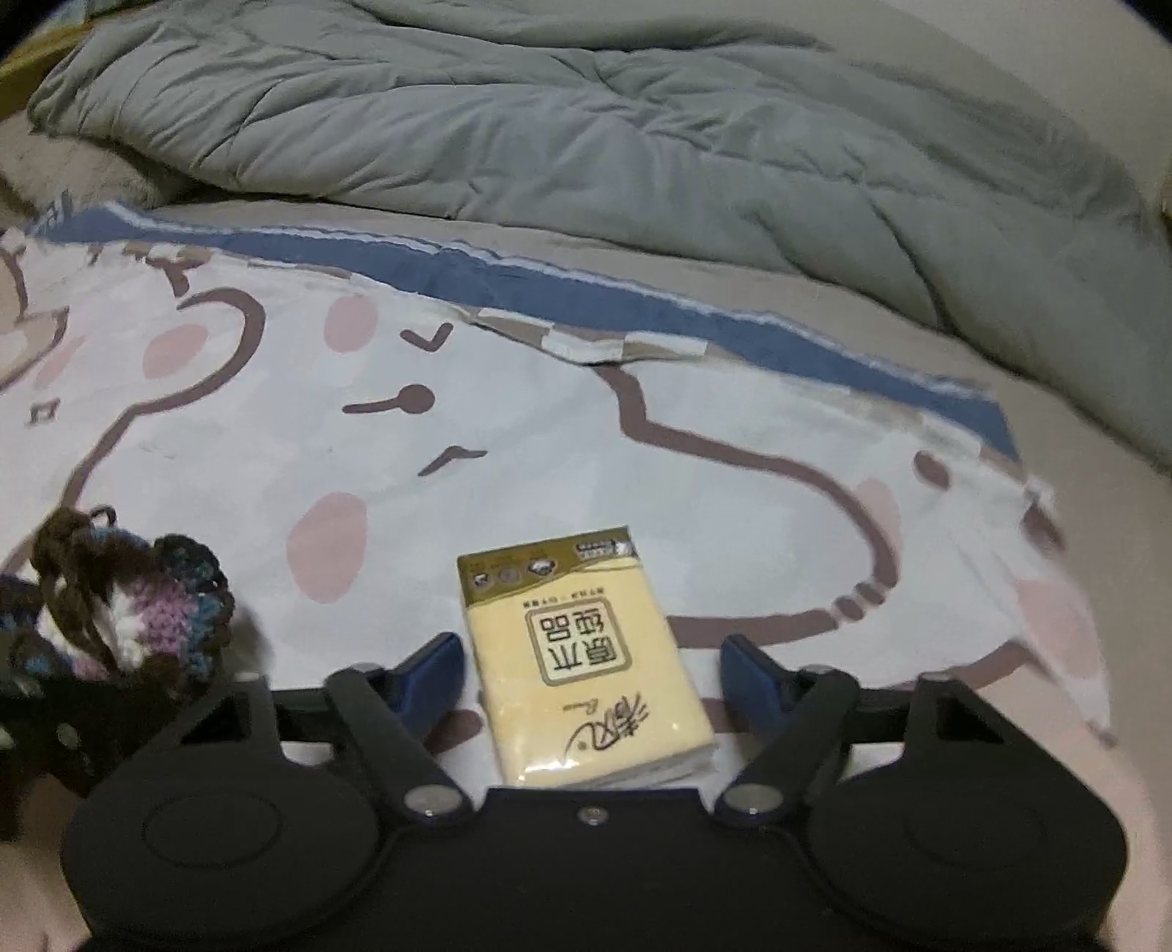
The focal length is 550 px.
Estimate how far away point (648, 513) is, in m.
0.191
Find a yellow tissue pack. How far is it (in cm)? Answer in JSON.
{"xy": [592, 698], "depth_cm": 12.5}
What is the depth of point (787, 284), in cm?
38.8
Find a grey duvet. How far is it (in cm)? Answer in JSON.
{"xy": [738, 143], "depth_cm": 37.1}
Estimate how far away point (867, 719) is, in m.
0.084
